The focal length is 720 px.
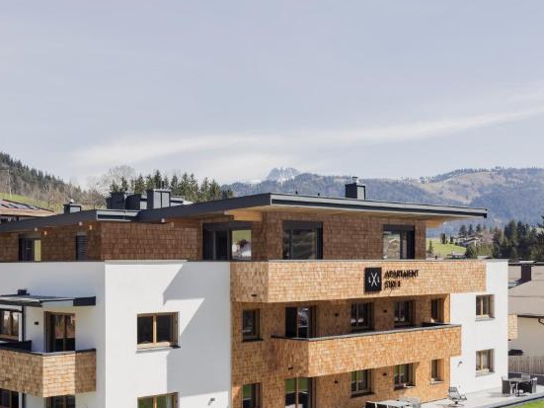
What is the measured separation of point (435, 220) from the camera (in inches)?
1285

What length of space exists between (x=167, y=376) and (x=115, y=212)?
7030mm

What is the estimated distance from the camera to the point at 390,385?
2958cm

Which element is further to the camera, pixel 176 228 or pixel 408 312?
pixel 408 312

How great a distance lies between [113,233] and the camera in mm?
26078

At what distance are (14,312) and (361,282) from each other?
1239 cm

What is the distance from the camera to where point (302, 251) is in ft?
87.1

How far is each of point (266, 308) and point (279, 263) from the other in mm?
2691

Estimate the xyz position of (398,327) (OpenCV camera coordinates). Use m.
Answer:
(5.32, 5.24, 30.70)

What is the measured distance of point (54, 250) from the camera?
1122 inches

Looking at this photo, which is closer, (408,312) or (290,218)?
(290,218)

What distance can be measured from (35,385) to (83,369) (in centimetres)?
147

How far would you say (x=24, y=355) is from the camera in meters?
20.8

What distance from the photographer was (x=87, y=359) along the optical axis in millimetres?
21155

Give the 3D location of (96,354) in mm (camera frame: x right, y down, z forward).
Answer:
(-5342, 4564, 21337)

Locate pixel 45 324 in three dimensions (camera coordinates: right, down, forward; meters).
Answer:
(-7.46, 3.97, 23.08)

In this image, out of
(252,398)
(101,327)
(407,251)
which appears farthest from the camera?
(407,251)

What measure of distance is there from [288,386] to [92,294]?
28.4 ft

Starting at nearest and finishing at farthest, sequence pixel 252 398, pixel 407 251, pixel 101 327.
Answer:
pixel 101 327 < pixel 252 398 < pixel 407 251

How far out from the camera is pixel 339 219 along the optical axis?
27725 mm

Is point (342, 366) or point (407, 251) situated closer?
point (342, 366)

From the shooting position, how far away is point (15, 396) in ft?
79.9

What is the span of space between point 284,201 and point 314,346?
5010 millimetres
